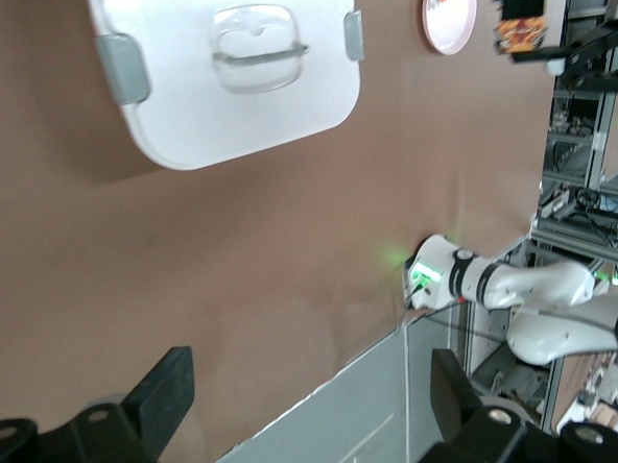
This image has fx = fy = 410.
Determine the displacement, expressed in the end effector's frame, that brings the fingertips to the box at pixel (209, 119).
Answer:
13.7 cm left / 14.8 cm up / 31.4 cm forward
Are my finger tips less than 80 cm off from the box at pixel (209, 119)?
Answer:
yes
